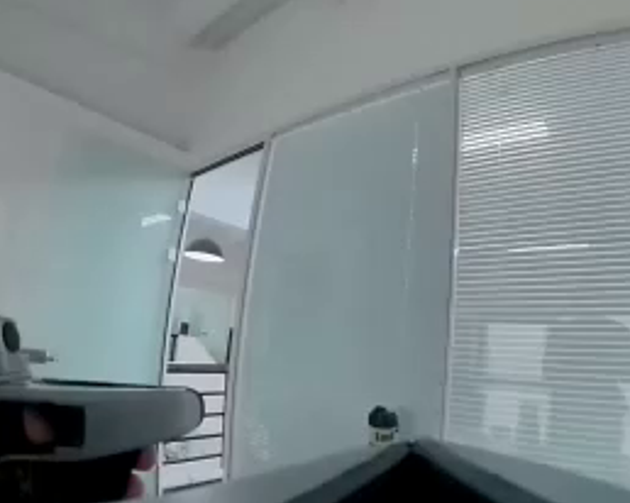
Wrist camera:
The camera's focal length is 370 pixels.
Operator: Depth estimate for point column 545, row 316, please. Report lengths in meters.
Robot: Estimated at 0.902 meters.
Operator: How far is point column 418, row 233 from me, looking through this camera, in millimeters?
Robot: About 1280 millimeters from the camera.
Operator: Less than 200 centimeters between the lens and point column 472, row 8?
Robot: Yes
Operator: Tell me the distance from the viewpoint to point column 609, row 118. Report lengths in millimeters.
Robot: That's 861 millimeters.
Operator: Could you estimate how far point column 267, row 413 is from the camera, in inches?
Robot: 64.4 inches or so.
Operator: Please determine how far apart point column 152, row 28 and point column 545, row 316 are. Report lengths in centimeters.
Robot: Straight line: 288.2 centimeters.
